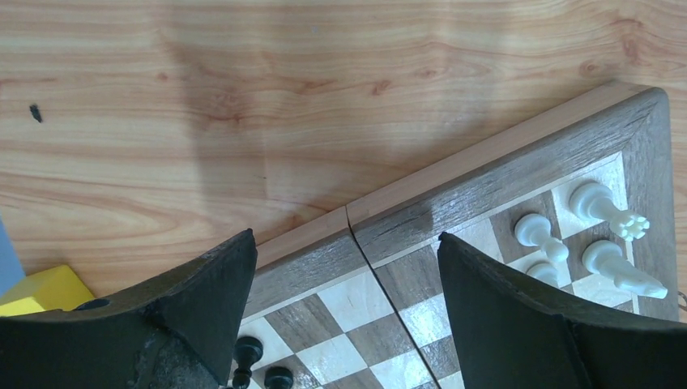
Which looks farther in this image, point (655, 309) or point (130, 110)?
point (655, 309)

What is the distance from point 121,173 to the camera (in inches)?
6.32

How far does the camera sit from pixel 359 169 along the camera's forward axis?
0.171 metres

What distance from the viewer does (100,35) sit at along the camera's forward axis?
0.136 meters

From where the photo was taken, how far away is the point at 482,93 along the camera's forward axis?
0.160 meters

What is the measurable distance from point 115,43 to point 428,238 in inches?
6.06

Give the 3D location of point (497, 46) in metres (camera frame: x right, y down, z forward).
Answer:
(0.064, -0.066, 0.152)

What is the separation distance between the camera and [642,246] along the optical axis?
17.6cm

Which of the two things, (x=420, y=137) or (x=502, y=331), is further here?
(x=420, y=137)

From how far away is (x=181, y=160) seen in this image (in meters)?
0.160

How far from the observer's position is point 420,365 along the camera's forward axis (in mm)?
197

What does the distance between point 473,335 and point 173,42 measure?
15.4cm

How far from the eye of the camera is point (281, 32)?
0.141 meters

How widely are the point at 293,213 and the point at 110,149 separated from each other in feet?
0.285

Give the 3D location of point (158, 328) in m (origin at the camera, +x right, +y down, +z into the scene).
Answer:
(-0.040, 0.027, 0.073)

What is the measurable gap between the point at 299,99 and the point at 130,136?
0.251 feet

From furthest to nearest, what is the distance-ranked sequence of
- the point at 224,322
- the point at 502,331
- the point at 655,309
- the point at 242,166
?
the point at 655,309 → the point at 242,166 → the point at 224,322 → the point at 502,331

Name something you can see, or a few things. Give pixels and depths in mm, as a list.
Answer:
- table (324, 49): 146 mm
- board (502, 174): 151 mm
